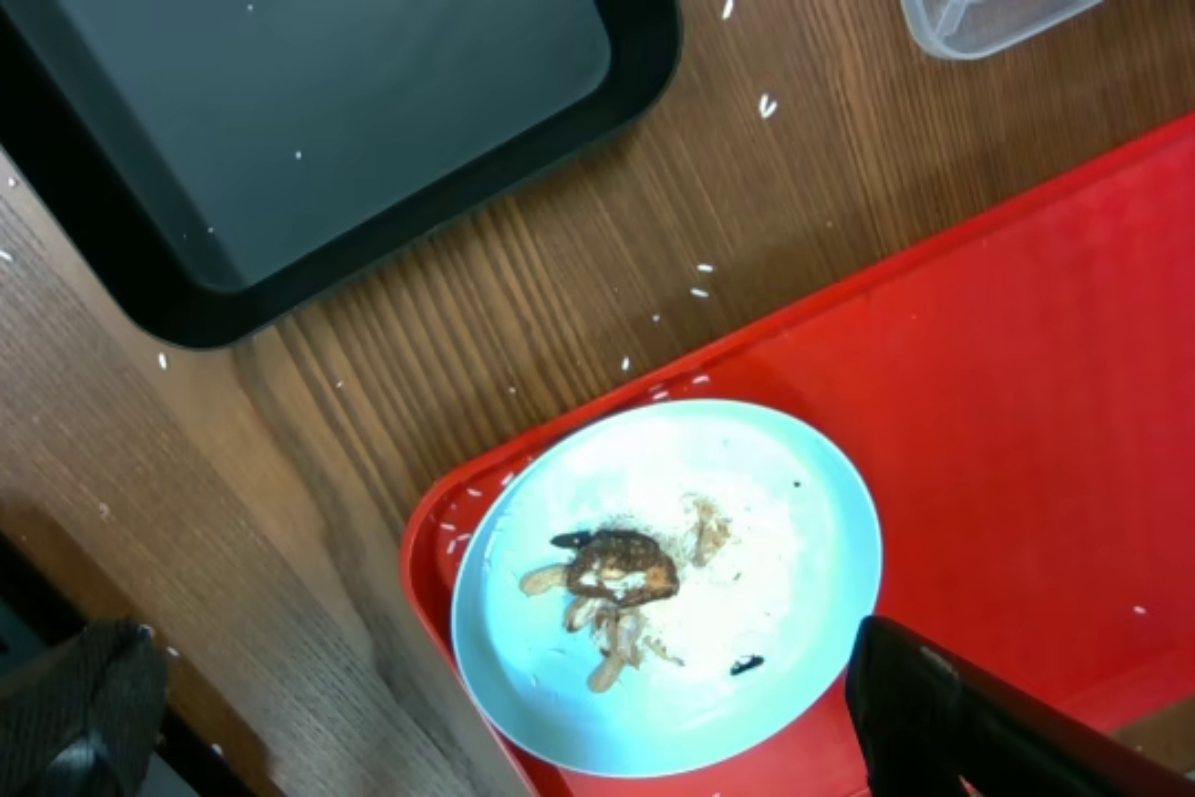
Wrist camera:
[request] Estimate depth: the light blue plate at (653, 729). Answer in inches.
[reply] 13.2 in
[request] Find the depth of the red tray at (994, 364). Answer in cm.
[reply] 30.4 cm
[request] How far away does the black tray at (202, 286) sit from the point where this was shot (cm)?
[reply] 25.1 cm
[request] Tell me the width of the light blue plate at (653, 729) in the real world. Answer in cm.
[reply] 18.3 cm
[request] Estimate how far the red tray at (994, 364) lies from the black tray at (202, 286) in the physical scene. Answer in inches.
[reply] 12.6 in
